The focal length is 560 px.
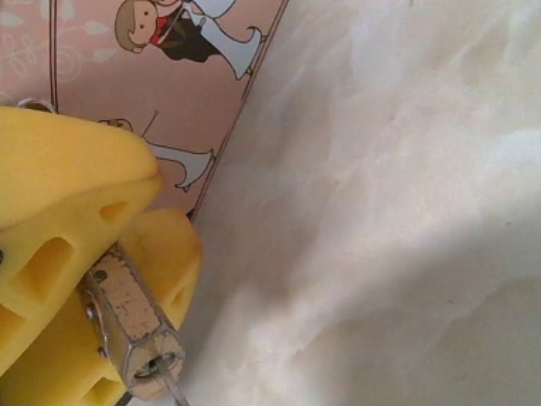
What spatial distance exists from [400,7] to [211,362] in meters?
0.100

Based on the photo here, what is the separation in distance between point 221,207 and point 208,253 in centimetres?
1.5

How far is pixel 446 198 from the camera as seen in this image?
0.095 m

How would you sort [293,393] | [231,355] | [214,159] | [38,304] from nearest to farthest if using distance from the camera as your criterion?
[38,304], [293,393], [231,355], [214,159]

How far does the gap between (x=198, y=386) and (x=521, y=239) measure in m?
0.104

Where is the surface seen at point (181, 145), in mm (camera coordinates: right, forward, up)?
(-26, 162, 17)

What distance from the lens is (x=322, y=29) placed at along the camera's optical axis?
136 mm

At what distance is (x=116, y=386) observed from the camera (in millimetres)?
122

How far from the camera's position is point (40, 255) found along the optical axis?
89mm

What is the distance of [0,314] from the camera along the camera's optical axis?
87mm

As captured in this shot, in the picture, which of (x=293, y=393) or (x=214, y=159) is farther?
(x=214, y=159)

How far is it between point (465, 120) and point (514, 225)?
2.0 cm

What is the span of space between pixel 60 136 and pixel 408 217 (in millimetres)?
62

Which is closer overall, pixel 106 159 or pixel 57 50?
pixel 106 159

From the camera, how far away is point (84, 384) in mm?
110

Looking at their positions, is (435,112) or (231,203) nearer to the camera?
(435,112)

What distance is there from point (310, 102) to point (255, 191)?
0.029m

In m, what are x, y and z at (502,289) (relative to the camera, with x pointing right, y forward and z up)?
(0.033, 0.083, -0.013)

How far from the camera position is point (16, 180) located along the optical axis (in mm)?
83

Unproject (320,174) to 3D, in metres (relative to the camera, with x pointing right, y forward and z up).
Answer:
(0.011, 0.125, 0.006)

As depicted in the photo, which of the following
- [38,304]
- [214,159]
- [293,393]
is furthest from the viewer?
[214,159]

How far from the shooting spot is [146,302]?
10.1 cm

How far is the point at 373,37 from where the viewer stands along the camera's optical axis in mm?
119
